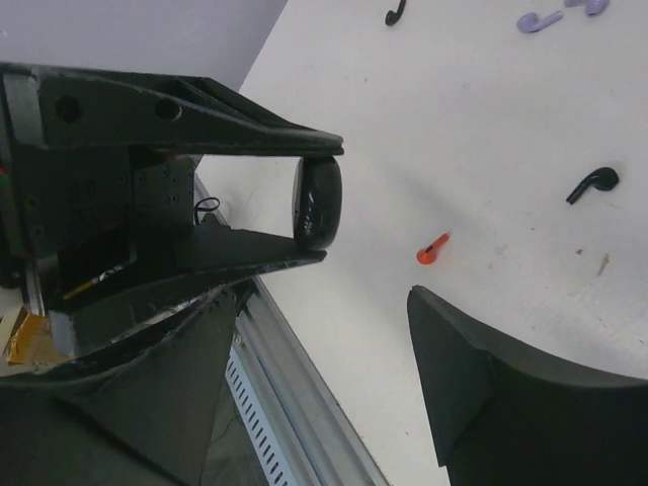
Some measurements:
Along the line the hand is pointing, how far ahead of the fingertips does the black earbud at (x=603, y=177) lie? 11.9 centimeters
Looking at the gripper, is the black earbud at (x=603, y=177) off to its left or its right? Right
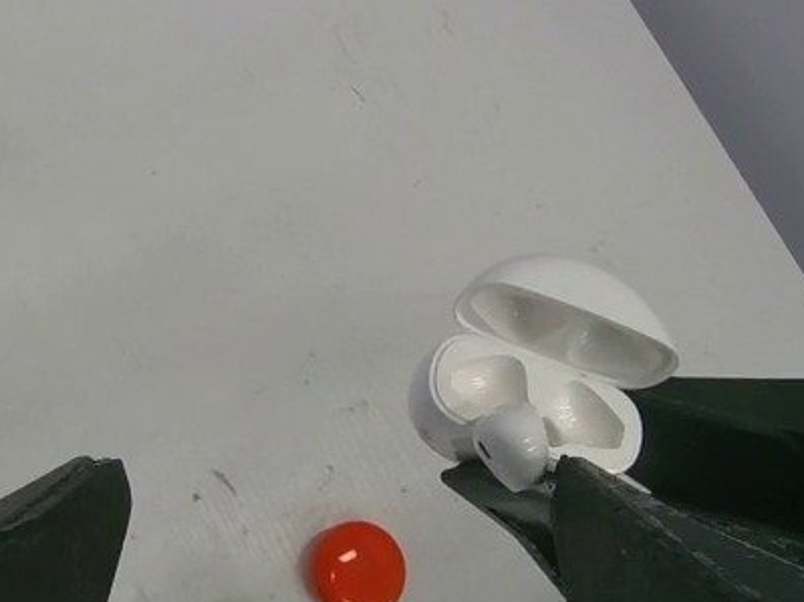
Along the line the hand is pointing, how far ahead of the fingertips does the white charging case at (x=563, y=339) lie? 2.9 centimeters
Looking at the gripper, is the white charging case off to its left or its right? Right
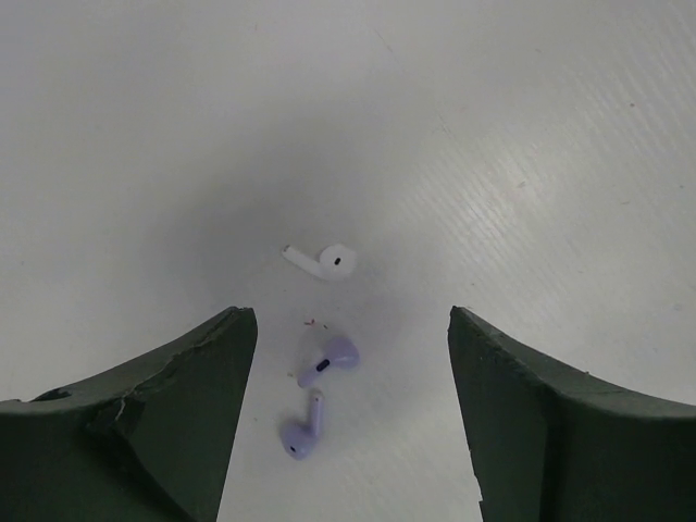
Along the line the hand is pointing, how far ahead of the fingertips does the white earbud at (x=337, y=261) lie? 4.5 centimeters
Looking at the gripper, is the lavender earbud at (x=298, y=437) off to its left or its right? Left
